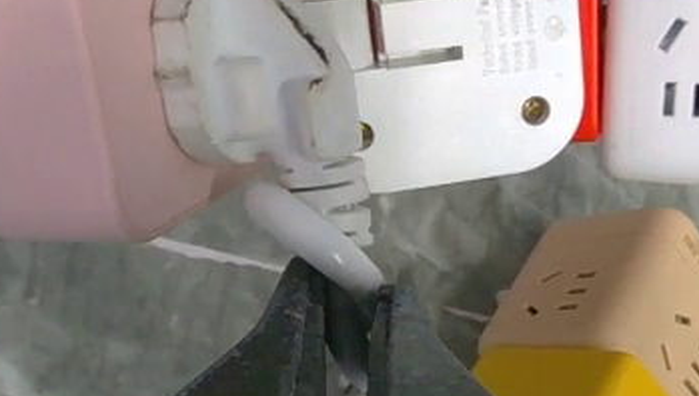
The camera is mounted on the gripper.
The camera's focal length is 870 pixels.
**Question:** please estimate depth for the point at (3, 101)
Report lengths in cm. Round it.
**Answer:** 12 cm

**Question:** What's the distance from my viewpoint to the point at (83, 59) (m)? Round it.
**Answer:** 0.11 m

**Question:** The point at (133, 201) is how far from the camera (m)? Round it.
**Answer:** 0.12 m

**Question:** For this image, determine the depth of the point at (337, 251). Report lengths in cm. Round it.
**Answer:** 13 cm

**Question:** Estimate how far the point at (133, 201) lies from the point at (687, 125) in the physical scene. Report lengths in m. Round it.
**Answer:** 0.12 m

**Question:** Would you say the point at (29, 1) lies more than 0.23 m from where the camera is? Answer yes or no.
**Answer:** no

